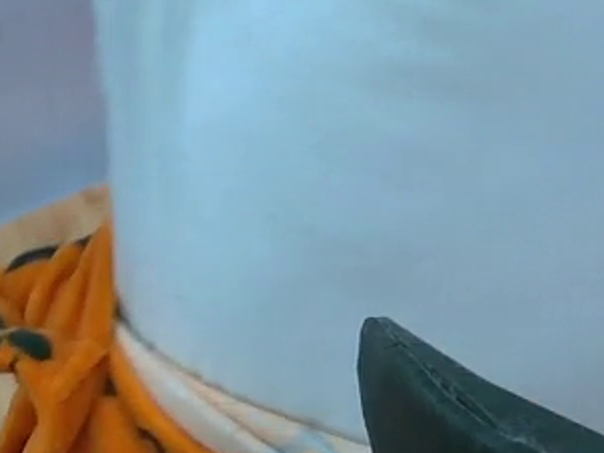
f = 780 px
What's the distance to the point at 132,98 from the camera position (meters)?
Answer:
0.280 meters
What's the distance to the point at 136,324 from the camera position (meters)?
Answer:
0.321 meters
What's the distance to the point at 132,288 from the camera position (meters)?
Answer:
0.316 meters
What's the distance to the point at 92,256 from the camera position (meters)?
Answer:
0.352 meters
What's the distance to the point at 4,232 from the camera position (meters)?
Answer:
0.755 meters
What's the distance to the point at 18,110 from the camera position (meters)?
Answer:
0.759 meters
